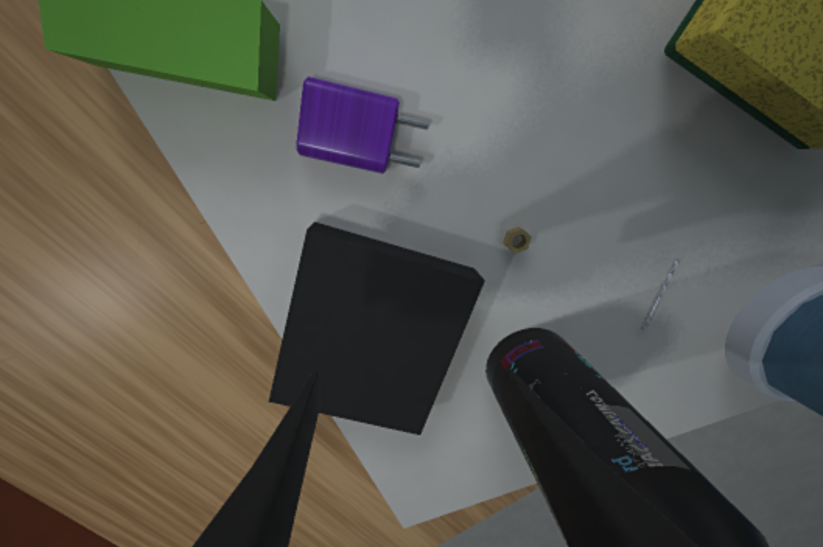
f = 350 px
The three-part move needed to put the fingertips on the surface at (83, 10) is 5.2 in to the left, 5.3 in up and 2.6 in forward.
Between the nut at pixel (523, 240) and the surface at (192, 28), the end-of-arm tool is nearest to the nut at pixel (523, 240).
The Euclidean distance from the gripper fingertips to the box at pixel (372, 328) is 2.8 in.
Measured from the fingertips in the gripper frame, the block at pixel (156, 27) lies 4.1 in to the left, 5.1 in up and 2.6 in forward.
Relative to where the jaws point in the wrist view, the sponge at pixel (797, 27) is 5.2 in up.
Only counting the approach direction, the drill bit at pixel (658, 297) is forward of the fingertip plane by 3.6 in.
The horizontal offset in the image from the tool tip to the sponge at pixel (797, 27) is 6.7 in to the right.
